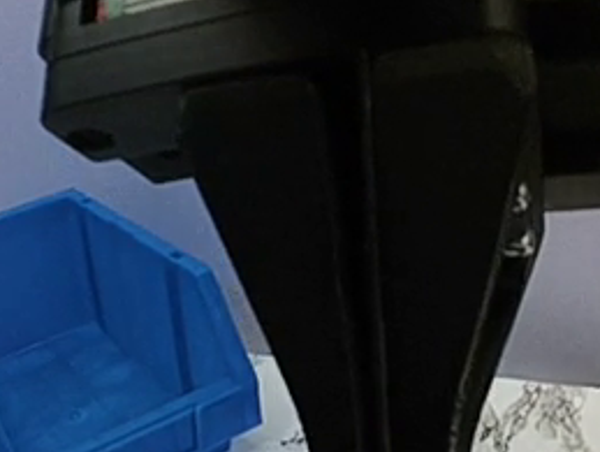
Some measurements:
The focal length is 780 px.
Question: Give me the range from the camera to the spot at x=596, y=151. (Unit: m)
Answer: approximately 0.129 m

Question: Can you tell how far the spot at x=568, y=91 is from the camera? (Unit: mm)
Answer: approximately 117 mm

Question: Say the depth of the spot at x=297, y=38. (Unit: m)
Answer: approximately 0.101 m

